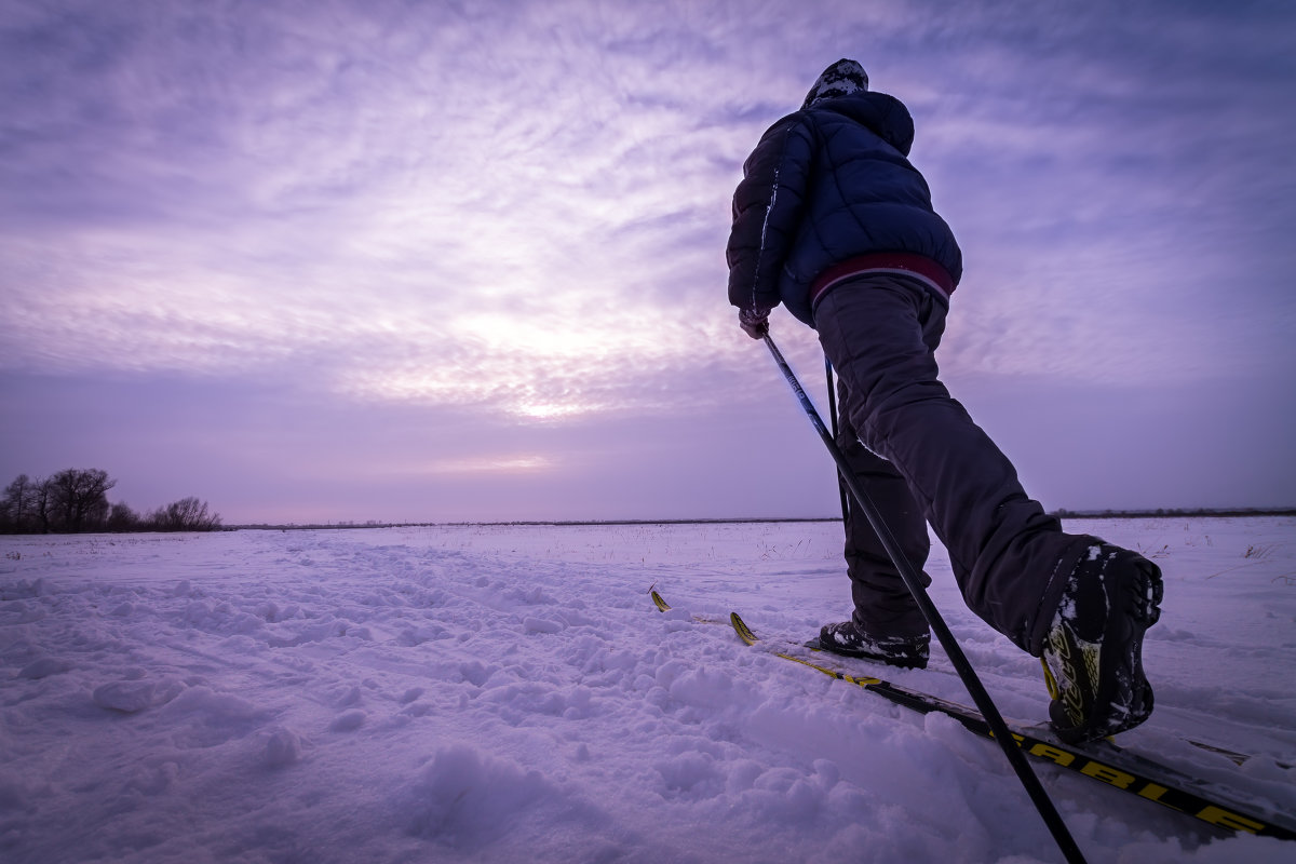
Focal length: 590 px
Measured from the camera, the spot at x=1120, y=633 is 827 millimeters away.
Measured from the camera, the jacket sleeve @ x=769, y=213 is 1391 millimeters away.
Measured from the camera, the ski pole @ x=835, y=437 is 1707 millimeters away.
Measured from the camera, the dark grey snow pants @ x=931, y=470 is 1007 millimeters away.
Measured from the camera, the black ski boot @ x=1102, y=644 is 842 millimeters away.
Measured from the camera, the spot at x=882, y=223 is 1260 millimeters away.
